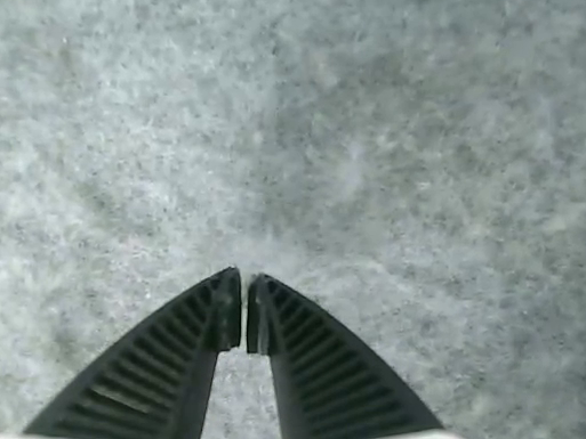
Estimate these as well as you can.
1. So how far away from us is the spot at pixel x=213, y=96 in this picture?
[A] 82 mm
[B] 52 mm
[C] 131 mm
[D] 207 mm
[C]
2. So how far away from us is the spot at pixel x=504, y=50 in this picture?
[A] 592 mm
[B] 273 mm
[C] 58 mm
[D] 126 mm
[D]
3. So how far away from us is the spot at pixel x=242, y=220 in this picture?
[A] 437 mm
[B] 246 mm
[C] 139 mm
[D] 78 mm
[C]
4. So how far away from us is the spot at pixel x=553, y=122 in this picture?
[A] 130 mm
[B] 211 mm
[A]
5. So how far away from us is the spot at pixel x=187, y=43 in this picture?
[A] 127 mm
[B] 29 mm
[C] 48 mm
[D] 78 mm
[A]
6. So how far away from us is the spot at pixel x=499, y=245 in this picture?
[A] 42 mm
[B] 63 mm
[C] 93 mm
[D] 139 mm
[D]
